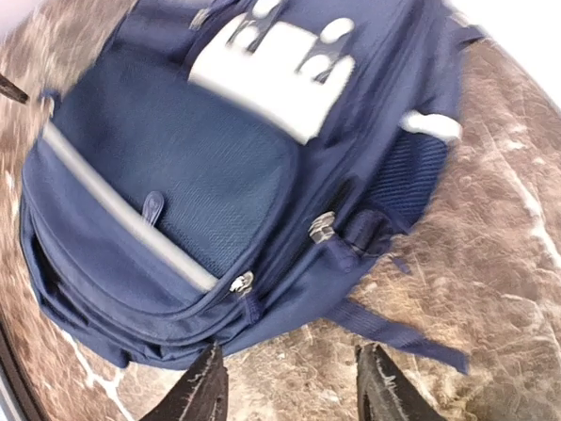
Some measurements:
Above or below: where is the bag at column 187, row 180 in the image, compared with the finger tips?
above
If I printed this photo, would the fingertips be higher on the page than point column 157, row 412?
yes
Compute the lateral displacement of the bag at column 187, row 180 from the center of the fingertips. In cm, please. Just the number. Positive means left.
+7
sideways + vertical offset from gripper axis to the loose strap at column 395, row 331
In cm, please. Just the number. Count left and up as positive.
[-9, -12]
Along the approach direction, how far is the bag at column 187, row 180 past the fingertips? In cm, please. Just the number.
12
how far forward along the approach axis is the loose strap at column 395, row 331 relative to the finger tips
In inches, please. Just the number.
5
